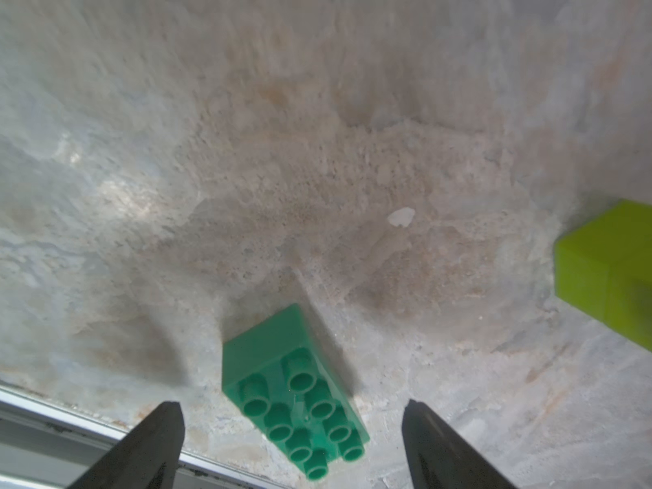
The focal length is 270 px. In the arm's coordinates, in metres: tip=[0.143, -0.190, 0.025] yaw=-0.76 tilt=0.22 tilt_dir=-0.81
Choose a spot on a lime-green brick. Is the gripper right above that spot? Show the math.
Lime-green brick: at (279, 382)
Going straight down, the gripper lands at: (294, 412)
Gap right in the picture ≈ -0.006 m
Gap up in the picture ≈ 0.019 m
Picture right, in the arm's axes = (cos(yaw), sin(yaw)) = (cos(-0.76), sin(-0.76)) = (0.725, -0.689)
Picture up, in the arm's axes = (-sin(yaw), cos(yaw)) = (0.689, 0.725)
Move = gap right · picture right + gap up · picture up = -0.006 · (0.725, -0.689) + 0.019 · (0.689, 0.725) = (0.009, 0.018) m
Goal = tip + move = (0.143, -0.190) + (0.009, 0.018) = (0.152, -0.172) m
Distance to move = √(0.009² + 0.018²) = 0.02012 m
Lined up (within 0.02 m)? 0.02012 ≥ 0.02, so no
